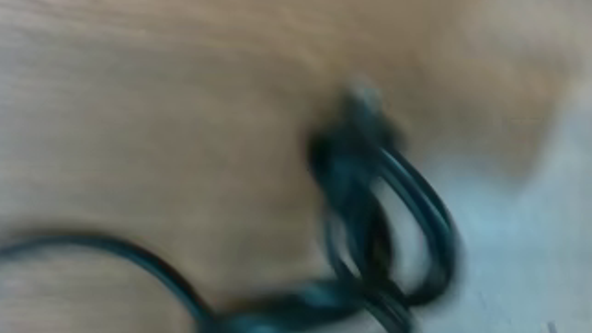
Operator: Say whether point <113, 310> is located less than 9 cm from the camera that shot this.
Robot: no
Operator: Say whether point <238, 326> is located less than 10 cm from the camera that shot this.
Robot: no
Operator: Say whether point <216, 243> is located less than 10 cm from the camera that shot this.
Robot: no
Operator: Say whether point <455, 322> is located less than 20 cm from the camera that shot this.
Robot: no
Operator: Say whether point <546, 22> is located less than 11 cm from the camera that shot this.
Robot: no
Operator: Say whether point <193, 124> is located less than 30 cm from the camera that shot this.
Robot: yes
